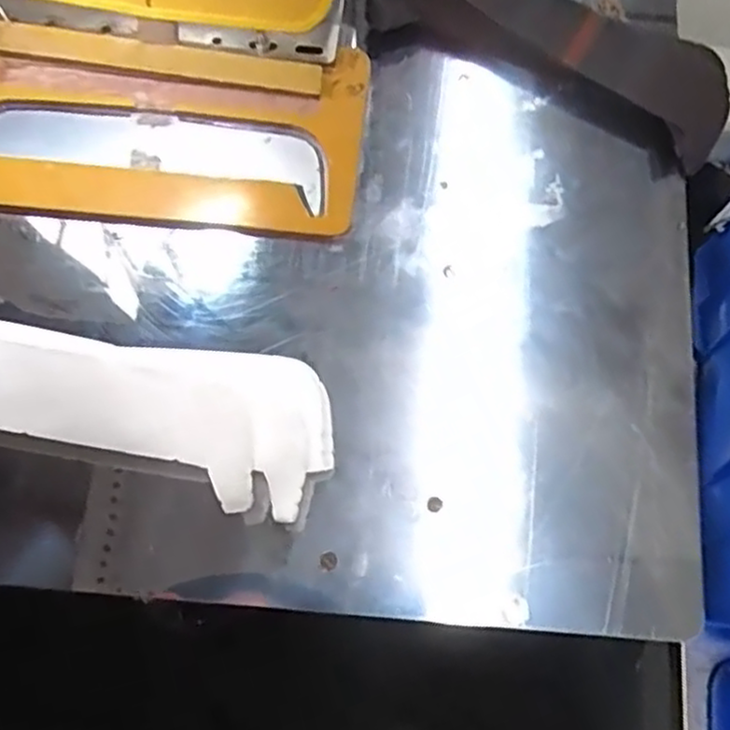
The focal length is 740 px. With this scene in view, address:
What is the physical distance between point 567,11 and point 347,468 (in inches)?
10.84

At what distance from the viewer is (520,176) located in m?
0.39

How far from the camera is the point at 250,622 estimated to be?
33.4cm

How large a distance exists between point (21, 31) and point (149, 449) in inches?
9.85

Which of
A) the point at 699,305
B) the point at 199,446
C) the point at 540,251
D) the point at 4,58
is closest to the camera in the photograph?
the point at 199,446

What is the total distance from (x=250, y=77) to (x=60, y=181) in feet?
0.37

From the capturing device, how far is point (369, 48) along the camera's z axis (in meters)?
0.43

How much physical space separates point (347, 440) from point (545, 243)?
14.5 cm

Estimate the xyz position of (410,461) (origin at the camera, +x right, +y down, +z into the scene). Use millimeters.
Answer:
(22, 45, 346)

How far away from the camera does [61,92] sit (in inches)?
16.18

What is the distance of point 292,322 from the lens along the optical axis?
375 mm

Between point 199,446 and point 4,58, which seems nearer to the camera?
point 199,446

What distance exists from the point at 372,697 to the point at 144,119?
0.35 m

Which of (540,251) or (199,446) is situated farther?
(540,251)

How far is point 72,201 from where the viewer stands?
390 mm

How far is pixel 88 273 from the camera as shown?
21.65 inches

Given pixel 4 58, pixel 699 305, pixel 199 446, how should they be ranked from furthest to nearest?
pixel 699 305 → pixel 4 58 → pixel 199 446

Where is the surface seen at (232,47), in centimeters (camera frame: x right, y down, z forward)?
(-7.2, -17.4, 40.9)

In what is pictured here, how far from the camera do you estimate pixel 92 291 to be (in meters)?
0.57

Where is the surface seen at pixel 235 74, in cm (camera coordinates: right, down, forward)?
(-7.0, -15.9, 40.8)

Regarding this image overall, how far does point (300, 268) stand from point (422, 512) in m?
0.14

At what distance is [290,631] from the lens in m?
0.34

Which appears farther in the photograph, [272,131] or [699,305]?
[699,305]
